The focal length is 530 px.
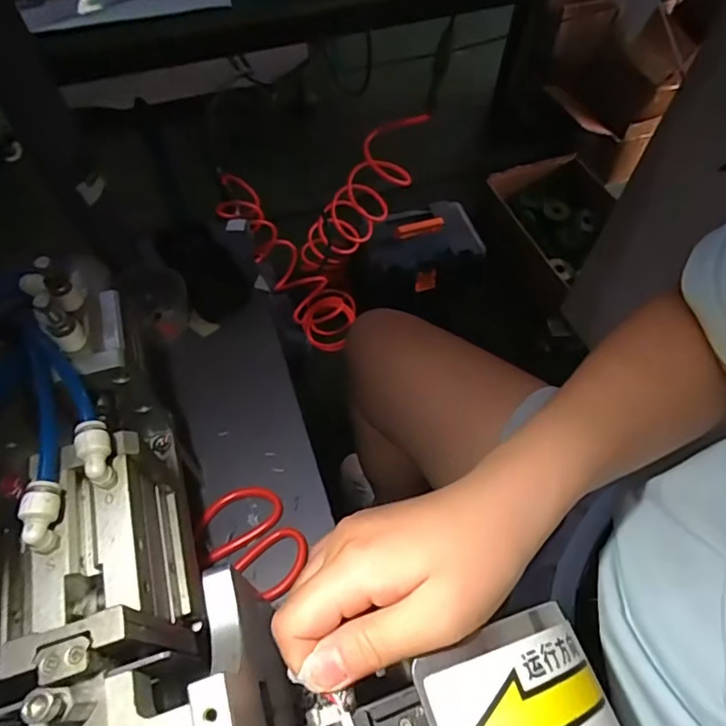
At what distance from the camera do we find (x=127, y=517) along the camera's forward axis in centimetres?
22.3

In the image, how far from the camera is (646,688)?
0.279m

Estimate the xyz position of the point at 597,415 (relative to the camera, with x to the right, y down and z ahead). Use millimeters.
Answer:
(123, 27, 278)

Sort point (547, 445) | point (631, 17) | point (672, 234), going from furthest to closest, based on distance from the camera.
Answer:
1. point (672, 234)
2. point (631, 17)
3. point (547, 445)

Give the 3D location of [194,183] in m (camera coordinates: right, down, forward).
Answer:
(-0.404, -0.431, 1.269)

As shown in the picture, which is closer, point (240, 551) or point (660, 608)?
point (660, 608)

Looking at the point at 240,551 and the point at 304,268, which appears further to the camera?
the point at 304,268

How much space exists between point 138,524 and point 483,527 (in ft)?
0.485

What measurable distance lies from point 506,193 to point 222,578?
1.453 m

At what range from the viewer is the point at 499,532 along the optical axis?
0.228 metres

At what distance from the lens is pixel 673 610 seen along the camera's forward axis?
11.22 inches

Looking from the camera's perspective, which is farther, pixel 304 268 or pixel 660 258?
pixel 304 268

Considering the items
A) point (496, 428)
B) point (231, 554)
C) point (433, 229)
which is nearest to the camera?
point (231, 554)

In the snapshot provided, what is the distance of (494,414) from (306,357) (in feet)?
1.933

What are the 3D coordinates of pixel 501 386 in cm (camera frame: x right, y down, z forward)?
(14.6, 2.4, 55.8)

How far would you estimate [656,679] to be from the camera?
10.89 inches

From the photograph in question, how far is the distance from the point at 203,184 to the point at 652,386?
48.08 inches

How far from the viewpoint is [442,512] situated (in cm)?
23.5

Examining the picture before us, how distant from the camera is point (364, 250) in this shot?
121.6 centimetres

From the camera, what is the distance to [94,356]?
27.0 centimetres

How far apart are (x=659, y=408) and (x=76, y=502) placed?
28.6cm

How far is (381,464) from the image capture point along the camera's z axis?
26.73 inches

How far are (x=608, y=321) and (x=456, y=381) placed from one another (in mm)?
582
